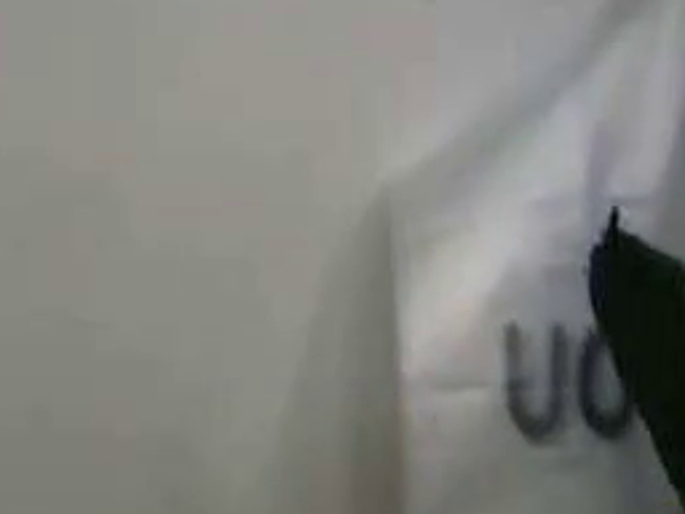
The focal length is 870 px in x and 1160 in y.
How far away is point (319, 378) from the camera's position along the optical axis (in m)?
0.357

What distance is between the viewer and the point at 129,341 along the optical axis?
326 mm

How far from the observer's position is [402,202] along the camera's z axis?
0.353 m

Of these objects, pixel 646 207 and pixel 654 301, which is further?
pixel 646 207

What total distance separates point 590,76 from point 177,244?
0.162m

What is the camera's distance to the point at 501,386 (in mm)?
318

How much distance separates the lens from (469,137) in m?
0.361

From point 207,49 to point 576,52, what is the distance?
151 mm

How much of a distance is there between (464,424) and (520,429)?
0.021 meters

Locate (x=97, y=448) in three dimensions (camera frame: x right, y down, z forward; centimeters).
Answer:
(-9.5, 5.6, 32.8)

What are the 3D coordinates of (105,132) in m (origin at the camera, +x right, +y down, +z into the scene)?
(-0.087, -0.034, 0.311)

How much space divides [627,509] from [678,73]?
4.84 inches

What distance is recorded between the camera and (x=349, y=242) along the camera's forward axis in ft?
1.155

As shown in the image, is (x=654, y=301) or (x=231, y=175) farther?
(x=231, y=175)

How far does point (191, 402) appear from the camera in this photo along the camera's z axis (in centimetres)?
33.9

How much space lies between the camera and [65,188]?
0.309 metres

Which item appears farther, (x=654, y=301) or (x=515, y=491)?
(x=515, y=491)

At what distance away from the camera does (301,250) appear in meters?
0.346

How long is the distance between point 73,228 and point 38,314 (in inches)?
1.09

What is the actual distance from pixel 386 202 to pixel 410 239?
31 mm

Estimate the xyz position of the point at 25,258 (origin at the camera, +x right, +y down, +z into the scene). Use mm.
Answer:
(-116, 1, 307)
